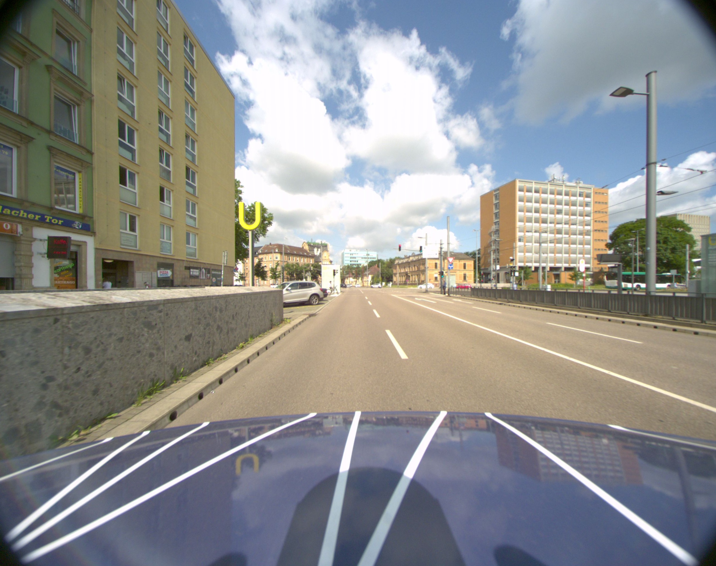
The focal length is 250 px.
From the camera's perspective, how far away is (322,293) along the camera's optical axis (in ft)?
57.6

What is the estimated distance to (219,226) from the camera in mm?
25529

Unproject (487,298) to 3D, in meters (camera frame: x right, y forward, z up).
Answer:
(10.62, 20.67, -1.30)

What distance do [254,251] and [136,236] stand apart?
2384 centimetres

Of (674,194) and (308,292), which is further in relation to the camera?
(308,292)

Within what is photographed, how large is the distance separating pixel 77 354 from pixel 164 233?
20.0 metres

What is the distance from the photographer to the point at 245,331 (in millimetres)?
6137

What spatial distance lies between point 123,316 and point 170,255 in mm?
19729

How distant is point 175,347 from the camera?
3794 millimetres

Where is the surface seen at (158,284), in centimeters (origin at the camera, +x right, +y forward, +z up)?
(-1402, 1788, -13)

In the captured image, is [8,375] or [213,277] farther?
[213,277]

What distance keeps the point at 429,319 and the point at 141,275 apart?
17.9 m

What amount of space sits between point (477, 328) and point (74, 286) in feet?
61.7

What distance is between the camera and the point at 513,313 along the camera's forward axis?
12.9 meters

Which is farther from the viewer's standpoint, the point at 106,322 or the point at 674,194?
the point at 674,194

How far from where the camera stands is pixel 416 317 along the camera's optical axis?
11.4 metres

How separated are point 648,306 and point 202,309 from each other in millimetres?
14078

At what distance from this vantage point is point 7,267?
10342 mm

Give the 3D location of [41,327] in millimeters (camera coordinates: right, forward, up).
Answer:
(-2753, 2213, -393)

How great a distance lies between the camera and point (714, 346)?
6563mm

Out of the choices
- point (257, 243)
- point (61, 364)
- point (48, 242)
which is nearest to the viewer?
point (61, 364)

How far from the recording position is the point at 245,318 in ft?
20.0

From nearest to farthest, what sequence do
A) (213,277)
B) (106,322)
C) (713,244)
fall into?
(106,322) → (713,244) → (213,277)
